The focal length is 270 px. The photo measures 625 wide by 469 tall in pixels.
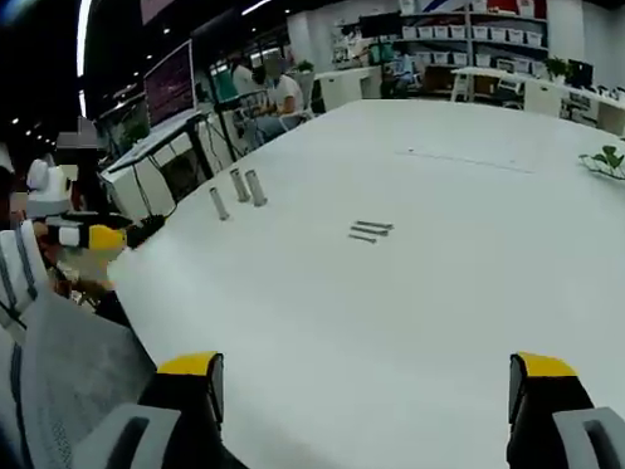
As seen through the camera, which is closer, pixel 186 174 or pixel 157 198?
pixel 157 198

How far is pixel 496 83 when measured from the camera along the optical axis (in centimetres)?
307.4

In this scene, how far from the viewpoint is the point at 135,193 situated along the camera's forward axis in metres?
1.708

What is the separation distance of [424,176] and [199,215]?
1.452ft

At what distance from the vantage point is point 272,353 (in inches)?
9.22

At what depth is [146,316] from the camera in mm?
320

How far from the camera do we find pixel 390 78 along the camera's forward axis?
331.7 cm

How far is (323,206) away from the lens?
0.418 m

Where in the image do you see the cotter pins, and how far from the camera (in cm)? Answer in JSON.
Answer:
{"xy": [370, 231], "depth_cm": 33.9}

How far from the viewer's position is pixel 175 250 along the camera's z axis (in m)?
0.435

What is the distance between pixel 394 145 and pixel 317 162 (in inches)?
7.08

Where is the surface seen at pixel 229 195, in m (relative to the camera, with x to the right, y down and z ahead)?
(-0.181, -0.084, 0.552)

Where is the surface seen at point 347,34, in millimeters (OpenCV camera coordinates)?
(504, -3829, 4001)

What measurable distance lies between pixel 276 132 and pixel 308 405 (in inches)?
87.13

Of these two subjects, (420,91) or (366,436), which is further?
(420,91)

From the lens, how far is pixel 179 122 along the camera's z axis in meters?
0.676

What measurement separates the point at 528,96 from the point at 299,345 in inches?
115.43

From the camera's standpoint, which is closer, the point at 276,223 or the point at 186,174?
the point at 276,223
